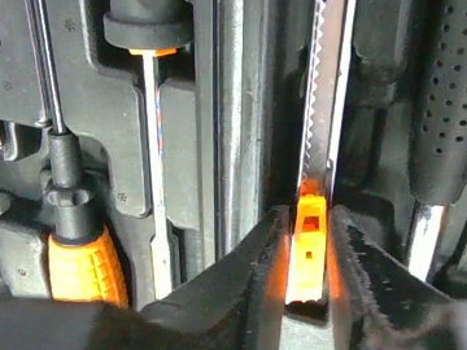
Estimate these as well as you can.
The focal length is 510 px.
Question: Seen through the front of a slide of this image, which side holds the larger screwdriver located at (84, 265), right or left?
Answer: Left

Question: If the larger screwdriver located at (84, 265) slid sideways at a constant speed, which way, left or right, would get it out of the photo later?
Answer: Right

